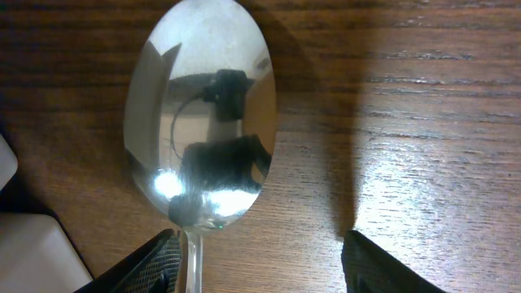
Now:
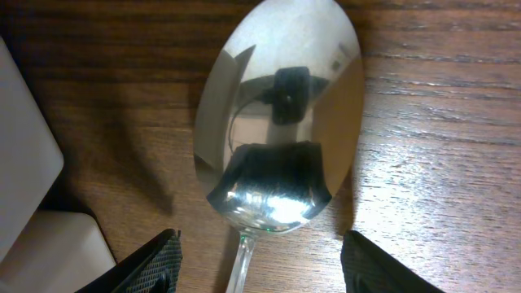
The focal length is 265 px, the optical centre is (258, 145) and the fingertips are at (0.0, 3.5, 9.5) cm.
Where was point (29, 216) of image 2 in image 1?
out of view
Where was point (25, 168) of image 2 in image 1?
out of view
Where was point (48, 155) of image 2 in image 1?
[2, 157]
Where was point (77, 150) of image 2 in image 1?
[31, 153]
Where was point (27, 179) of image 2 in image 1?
out of view
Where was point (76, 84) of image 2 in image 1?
[19, 90]
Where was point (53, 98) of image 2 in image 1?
[0, 104]
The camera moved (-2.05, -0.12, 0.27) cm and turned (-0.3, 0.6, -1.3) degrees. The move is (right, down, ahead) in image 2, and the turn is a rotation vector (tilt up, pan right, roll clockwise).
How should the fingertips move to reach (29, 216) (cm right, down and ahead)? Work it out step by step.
Match in image 1: out of view, so can't triangulate
Depth ~ 7.9 cm
Right of the camera = (x - centre x) * depth / focal length = (29 - 258) * 7.9 / 265 = -6.8 cm
Down from the camera = (y - centre y) * depth / focal length = (216 - 145) * 7.9 / 265 = 2.1 cm
From the fingertips = (right, down, depth) - fingertips = (-6.8, 2.1, 7.9) - (0.0, 3.5, 9.5) = (-6.8, -1.4, -1.6) cm
Would closing now pinch that exact spot? no
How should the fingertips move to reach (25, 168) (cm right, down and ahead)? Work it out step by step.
Match in image 1: out of view, so can't triangulate
Depth ~ 7.6 cm
Right of the camera = (x - centre x) * depth / focal length = (25 - 258) * 7.6 / 265 = -6.7 cm
Down from the camera = (y - centre y) * depth / focal length = (168 - 145) * 7.6 / 265 = 0.7 cm
From the fingertips = (right, down, depth) - fingertips = (-6.7, 0.7, 7.6) - (0.0, 3.5, 9.5) = (-6.7, -2.8, -1.9) cm
Would closing now pinch that exact spot? no
